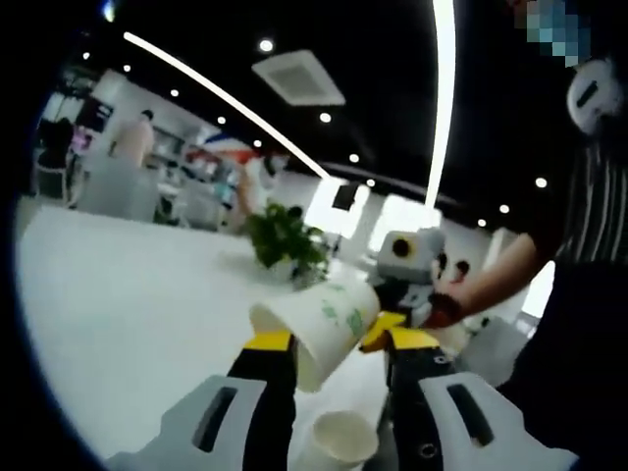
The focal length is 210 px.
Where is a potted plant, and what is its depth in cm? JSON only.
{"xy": [287, 247], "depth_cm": 79.6}
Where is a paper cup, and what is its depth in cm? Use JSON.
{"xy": [328, 316], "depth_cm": 12.2}
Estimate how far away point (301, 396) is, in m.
0.29
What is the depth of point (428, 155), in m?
3.29
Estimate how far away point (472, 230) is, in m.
4.64
